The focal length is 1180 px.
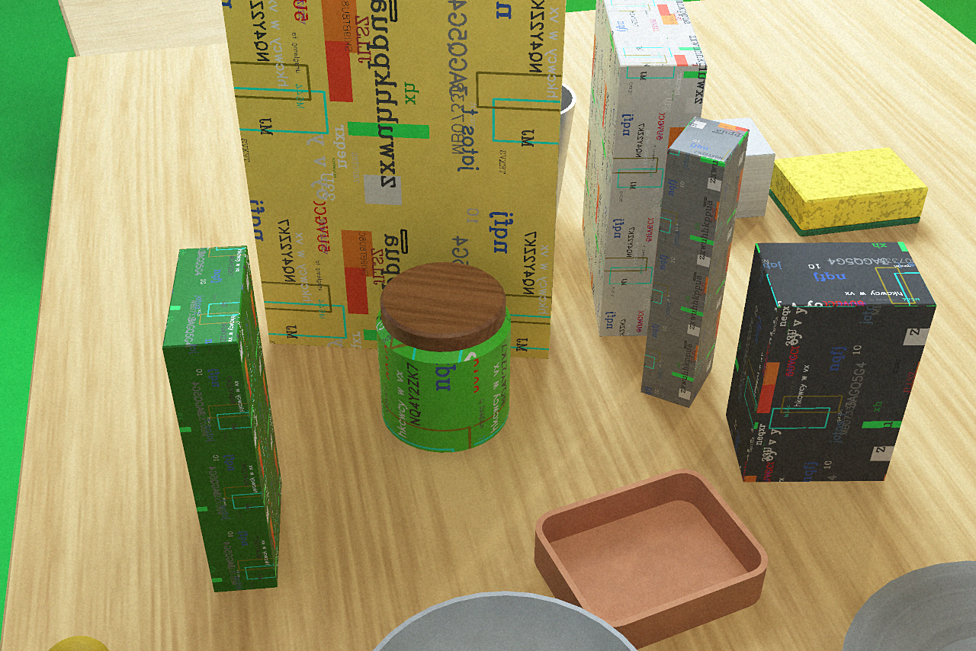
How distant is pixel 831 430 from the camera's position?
0.759 meters

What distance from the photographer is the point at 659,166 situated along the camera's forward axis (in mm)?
817

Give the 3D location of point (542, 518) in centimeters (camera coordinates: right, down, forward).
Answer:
(3.3, 11.8, 72.4)

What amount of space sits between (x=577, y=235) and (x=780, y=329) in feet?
1.105

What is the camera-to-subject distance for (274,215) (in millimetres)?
827

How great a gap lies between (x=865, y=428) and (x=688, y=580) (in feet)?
0.508

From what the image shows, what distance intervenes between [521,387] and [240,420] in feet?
0.918

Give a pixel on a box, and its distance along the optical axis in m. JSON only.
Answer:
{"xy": [225, 415], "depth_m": 0.627}

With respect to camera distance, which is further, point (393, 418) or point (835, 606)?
point (393, 418)

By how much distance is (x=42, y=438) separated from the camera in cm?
81.8

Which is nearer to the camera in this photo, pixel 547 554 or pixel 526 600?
pixel 526 600

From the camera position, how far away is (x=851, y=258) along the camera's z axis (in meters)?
0.734

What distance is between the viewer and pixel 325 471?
2.604 ft

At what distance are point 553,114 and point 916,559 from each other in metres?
0.361

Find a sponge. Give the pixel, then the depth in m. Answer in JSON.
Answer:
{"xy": [846, 191], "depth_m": 1.008}

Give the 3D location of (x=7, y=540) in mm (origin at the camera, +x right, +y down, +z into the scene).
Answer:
(-741, 332, 1822)

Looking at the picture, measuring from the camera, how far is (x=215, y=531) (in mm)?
680

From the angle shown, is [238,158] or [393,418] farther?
[238,158]

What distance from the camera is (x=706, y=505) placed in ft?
2.467
